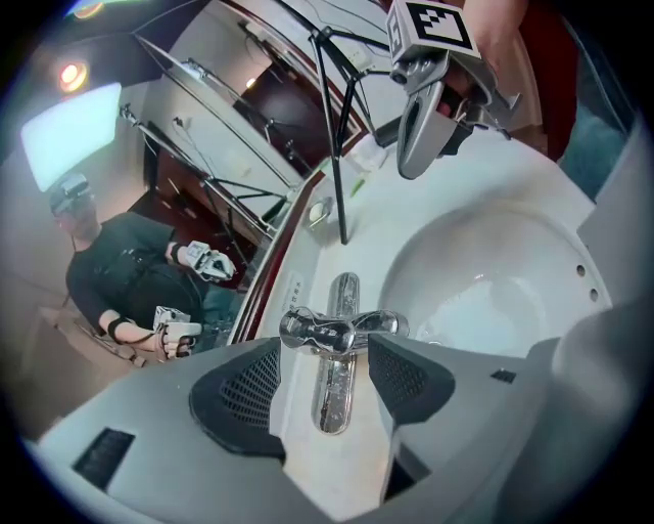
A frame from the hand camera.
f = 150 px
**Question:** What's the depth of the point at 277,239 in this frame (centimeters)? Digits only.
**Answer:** 31.9

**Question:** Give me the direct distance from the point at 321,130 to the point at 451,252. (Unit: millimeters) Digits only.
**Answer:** 731

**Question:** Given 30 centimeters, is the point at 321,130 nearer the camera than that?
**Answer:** no

